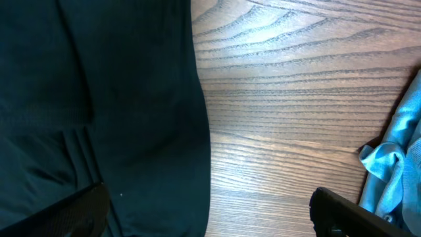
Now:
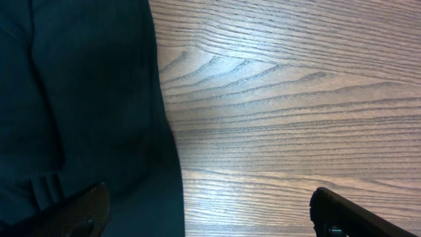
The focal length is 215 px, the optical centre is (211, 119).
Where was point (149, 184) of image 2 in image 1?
[177, 145]
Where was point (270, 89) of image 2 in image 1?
[314, 47]
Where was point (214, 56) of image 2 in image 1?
[253, 5]
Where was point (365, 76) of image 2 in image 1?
out of view
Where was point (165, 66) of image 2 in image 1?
[198, 16]
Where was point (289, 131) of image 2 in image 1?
[331, 98]
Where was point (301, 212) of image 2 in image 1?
[333, 186]
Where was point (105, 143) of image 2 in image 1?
[134, 99]
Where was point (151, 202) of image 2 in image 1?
[178, 163]
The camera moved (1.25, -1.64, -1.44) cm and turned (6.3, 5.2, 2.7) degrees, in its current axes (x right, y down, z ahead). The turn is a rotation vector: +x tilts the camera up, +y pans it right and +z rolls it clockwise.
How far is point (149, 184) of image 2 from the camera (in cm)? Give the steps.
Match in image 1: (177, 145)
Lens distortion: small
With the camera's turn undone = (177, 145) rotated by (-6.3, -5.2, -2.7) degrees = (158, 172)
Shift in y = 172 - 184 = -12 px
Pixels from centre = 172 - 119 = 53 px
Depth = (focal length * move down - pixels from centre * move ahead) / shift = (215 * (-1.64) - 53 * (-1.44)) / (-12) = (-352.6 - (-76.32)) / (-12) = -276.28 / (-12) = 23.0 cm
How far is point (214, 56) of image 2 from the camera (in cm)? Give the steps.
Match in image 1: (253, 5)
Lens distortion: small
With the camera's turn undone = (253, 5) rotated by (-6.3, -5.2, -2.7) degrees = (227, 34)
Shift in y = 34 - 56 = -22 px
Pixels from centre = 34 - 119 = -85 px
Depth = (focal length * move down - pixels from centre * move ahead) / shift = (215 * (-1.64) - (-85) * (-1.44)) / (-22) = (-352.6 - 122.4) / (-22) = -475 / (-22) = 21.6 cm
